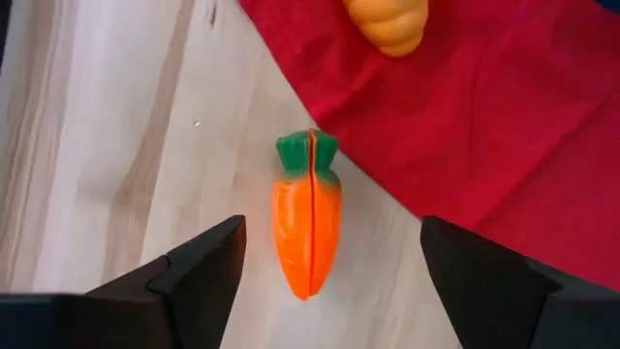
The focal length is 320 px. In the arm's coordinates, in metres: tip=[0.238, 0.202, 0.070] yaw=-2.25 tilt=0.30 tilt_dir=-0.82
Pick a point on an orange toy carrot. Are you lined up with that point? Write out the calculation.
Orange toy carrot: pixel (306, 192)
Going straight down, the gripper lands at: (328, 210)
Offset right in the image ≈ -0.011 m
Offset up in the image ≈ 0.009 m
Image right, in the arm's axes = (cos(yaw), sin(yaw)) = (cos(-2.25), sin(-2.25)) = (-0.628, -0.778)
Image up, in the arm's axes = (-sin(yaw), cos(yaw)) = (0.778, -0.628)
Move = offset right × image right + offset up × image up = -0.011 × (-0.628, -0.778) + 0.009 × (0.778, -0.628) = (0.014, 0.003) m
New position = tip + move = (0.238, 0.202) + (0.014, 0.003) = (0.252, 0.205) m
Length of the move = √(0.014² + 0.003²) = 0.014 m
Lined up (within 0.02 m)? 0.014 < 0.02, so yes
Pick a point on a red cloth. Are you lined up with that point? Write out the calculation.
Red cloth: pixel (477, 122)
Going straight down, the gripper lands at: (328, 210)
Offset right in the image ≈ 0.095 m
Offset up in the image ≈ 0.047 m
Image right, in the arm's axes = (cos(yaw), sin(yaw)) = (cos(-2.25), sin(-2.25)) = (-0.628, -0.778)
Image up, in the arm's axes = (-sin(yaw), cos(yaw)) = (0.778, -0.628)
Move = offset right × image right + offset up × image up = 0.095 × (-0.628, -0.778) + 0.047 × (0.778, -0.628) = (-0.023, -0.103) m
New position = tip + move = (0.238, 0.202) + (-0.023, -0.103) = (0.215, 0.099) m
Length of the move = √((-0.023)² + (-0.103)²) = 0.106 m
Lined up (within 0.02 m)? 0.106 ≥ 0.02, so no
